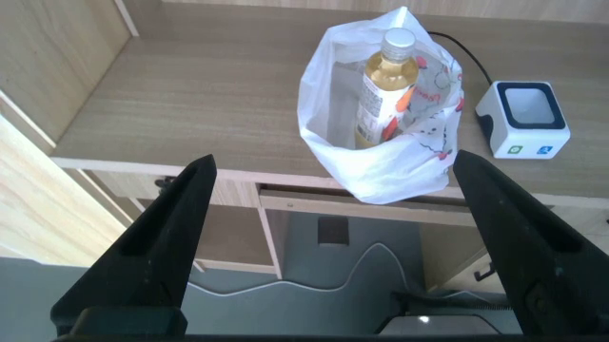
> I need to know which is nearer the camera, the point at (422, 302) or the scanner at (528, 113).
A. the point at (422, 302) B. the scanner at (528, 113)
B.
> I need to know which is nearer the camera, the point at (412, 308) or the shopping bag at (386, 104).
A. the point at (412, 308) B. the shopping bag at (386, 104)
B.
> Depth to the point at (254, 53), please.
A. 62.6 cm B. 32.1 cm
A.
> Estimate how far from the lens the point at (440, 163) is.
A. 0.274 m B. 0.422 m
B.
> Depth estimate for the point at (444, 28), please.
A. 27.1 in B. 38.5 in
A.
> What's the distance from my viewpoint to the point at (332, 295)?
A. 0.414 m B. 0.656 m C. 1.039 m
C.
